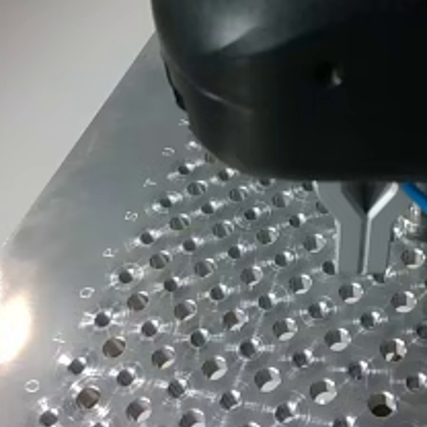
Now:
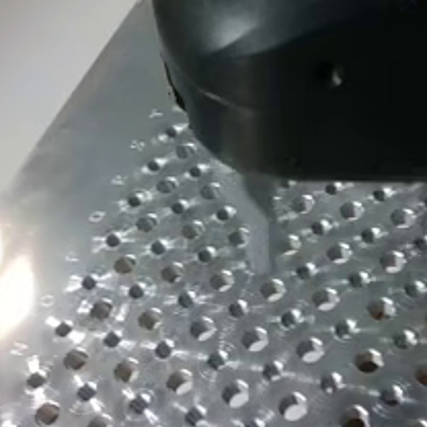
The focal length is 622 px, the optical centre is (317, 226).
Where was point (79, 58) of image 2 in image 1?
[92, 92]
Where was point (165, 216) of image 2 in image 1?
[177, 253]
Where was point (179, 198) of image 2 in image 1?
[191, 235]
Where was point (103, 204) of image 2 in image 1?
[116, 240]
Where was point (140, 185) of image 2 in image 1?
[152, 222]
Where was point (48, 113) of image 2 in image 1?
[61, 148]
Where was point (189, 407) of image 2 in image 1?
out of view
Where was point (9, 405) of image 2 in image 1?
out of view
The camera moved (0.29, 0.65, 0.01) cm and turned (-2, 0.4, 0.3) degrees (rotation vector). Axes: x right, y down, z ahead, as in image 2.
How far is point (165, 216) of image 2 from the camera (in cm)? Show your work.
In image 1: (177, 253)
Lens distortion: small
Corrected for the turn = (177, 253) rotated by (2, -0.4, -0.3) degrees = (173, 232)
Parallax in y = 232 - 216 = 16 px
Pixels from centre = 232 - 226 = 6 px
Depth = (focal length * move down - pixels from centre * move ahead) / parallax = (622 * 0.65 - 6 * 0.01) / 16 = (404.3 - 0.06) / 16 = 404.24 / 16 = 25.3 cm
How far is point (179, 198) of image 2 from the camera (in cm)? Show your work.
In image 1: (191, 235)
Lens distortion: small
Corrected for the turn = (191, 235) rotated by (2, -0.4, -0.3) degrees = (186, 214)
Parallax in y = 214 - 198 = 16 px
Pixels from centre = 214 - 226 = -12 px
Depth = (focal length * move down - pixels from centre * move ahead) / parallax = (622 * 0.65 - (-12) * 0.01) / 16 = (404.3 - (-0.12)) / 16 = 404.42 / 16 = 25.3 cm
